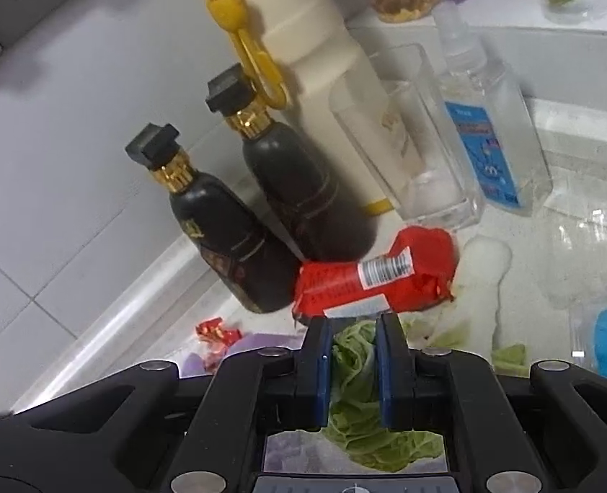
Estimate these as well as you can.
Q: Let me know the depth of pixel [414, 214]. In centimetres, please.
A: 37.0cm or so.
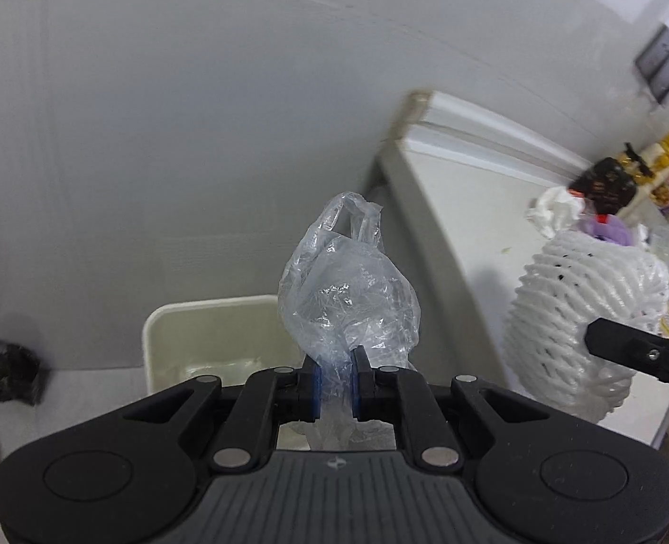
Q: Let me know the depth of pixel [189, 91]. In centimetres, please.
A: 22.0cm or so.
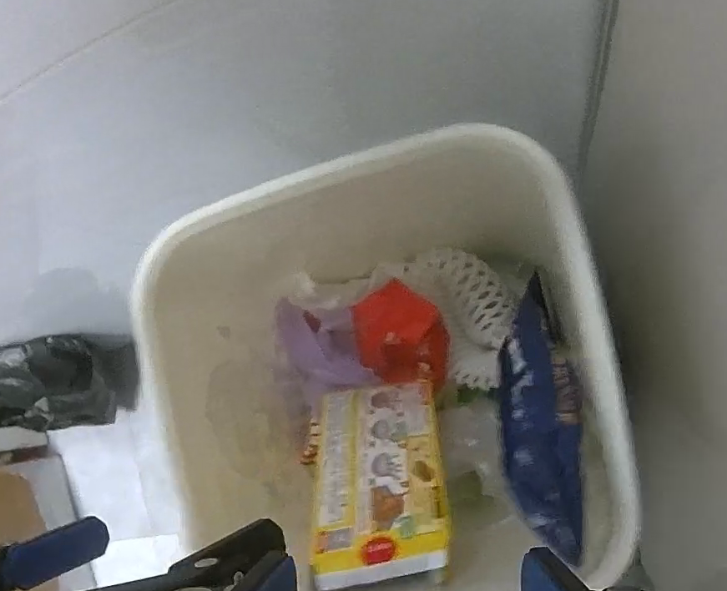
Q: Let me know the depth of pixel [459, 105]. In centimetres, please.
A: 30.8cm or so.
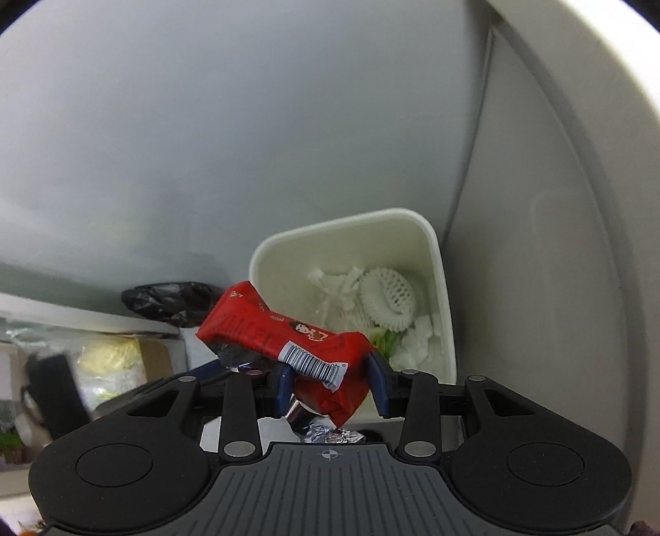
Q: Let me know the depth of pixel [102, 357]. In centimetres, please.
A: 74.7cm or so.
